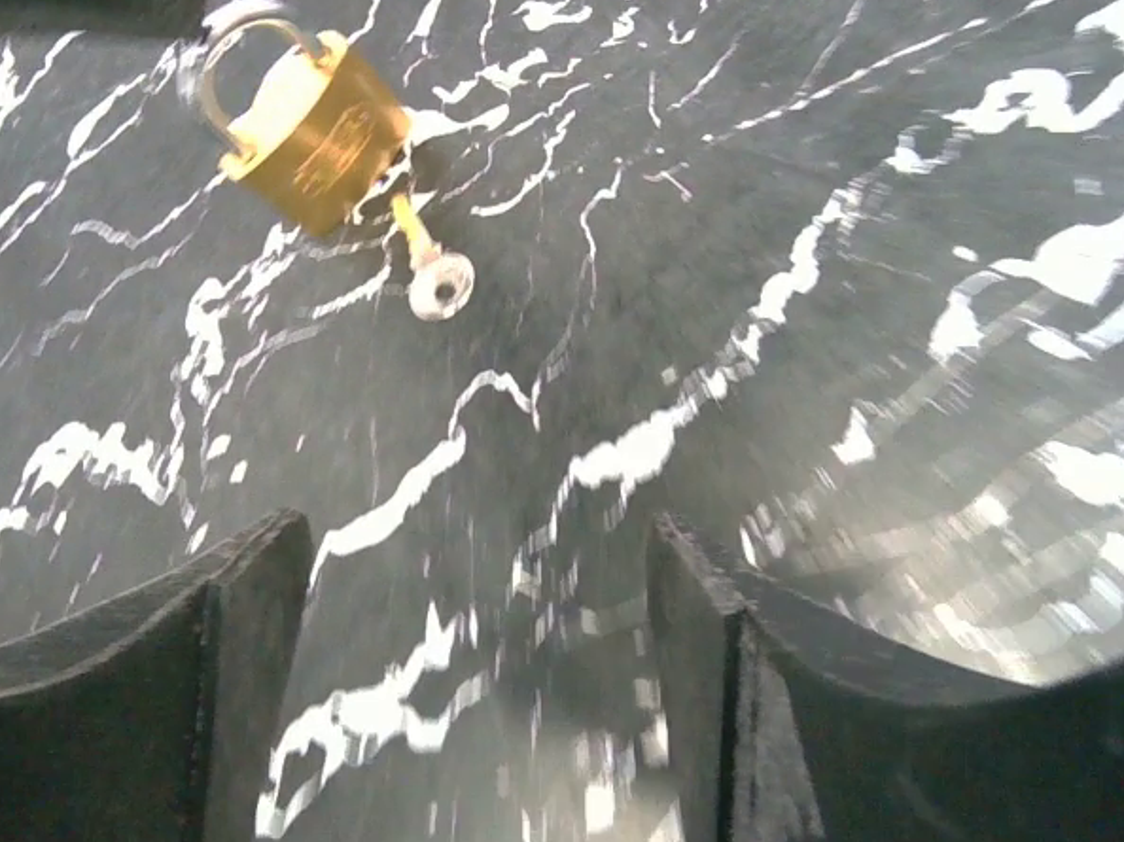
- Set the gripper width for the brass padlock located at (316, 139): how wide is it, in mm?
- around 47 mm
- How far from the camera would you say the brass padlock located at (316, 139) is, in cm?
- around 22.6 cm
